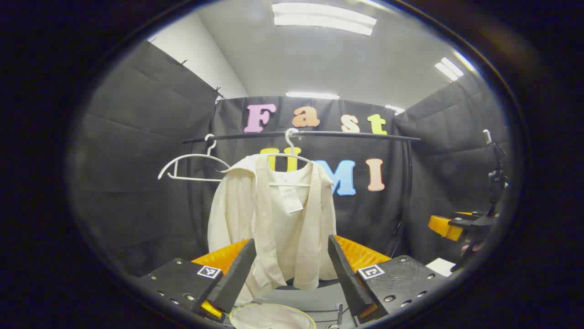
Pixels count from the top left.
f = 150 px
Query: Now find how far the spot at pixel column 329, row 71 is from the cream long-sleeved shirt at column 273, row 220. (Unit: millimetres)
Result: About 2865 millimetres apart.
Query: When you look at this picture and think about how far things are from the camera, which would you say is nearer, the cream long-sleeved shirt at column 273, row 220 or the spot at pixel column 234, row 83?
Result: The cream long-sleeved shirt at column 273, row 220 is nearer the lens.
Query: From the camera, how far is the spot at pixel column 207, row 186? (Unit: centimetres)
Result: Its depth is about 102.8 centimetres.
